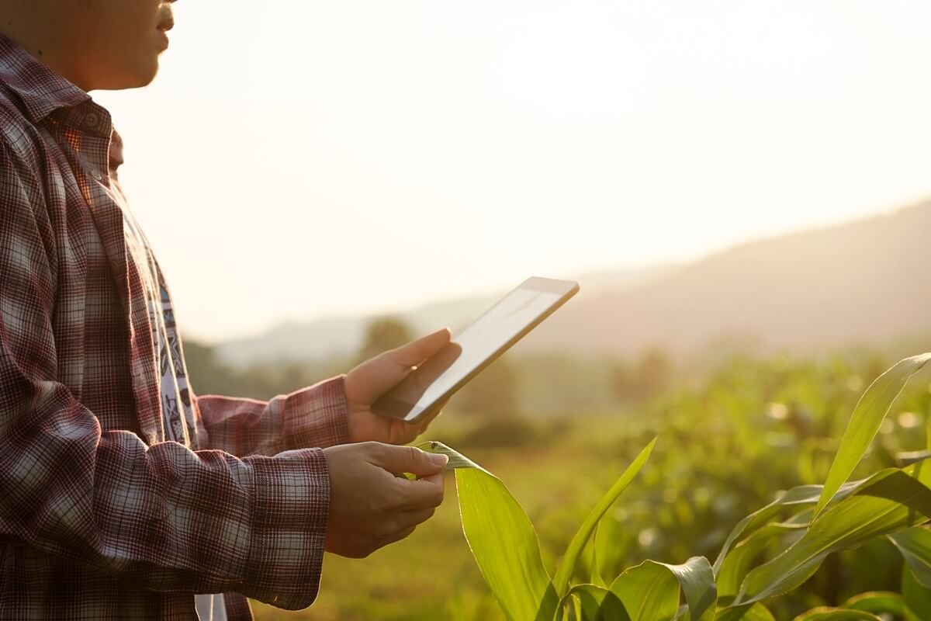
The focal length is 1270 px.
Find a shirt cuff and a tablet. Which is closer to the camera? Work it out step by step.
Shirt cuff: at (288, 529), depth ≈ 91.9 cm
Tablet: at (474, 349), depth ≈ 115.9 cm
Comparison: 91.9 < 115.9
Closer to the camera: shirt cuff
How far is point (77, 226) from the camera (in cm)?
97.1
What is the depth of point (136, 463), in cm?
88.8
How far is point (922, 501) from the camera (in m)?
0.900
